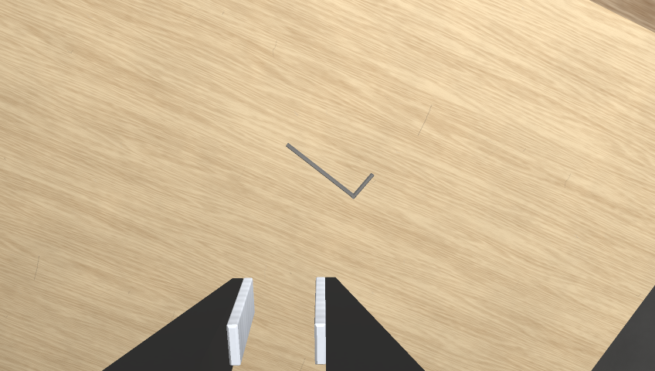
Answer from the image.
The hex key lies ahead of the gripper tips, along the gripper axis, by 299 millimeters.
In the plane normal to the approach direction, the tool must move to align with the point at 555,101 by 222 millimeters right and 20 millimeters up.
The off-center distance of the hex key from the gripper centerline is 16 millimeters right.
To point right at the point at 214,110, I need to shift 92 millimeters left and 11 millimeters up.
